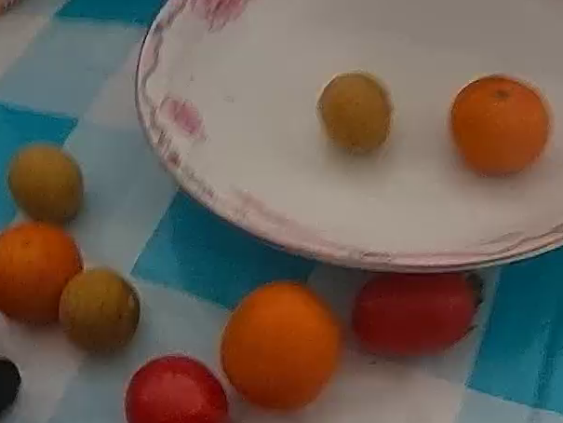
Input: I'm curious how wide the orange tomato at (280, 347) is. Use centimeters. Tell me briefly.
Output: About 3.3 cm across.
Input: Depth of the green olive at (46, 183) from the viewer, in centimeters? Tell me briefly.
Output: Depth: 23.1 cm.
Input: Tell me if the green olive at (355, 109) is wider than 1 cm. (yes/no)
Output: Yes.
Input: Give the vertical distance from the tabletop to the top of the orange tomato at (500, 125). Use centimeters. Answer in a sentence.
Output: Its top is 3.1 cm up.
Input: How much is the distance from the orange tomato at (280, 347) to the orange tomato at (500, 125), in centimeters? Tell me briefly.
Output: About 9.7 cm apart.
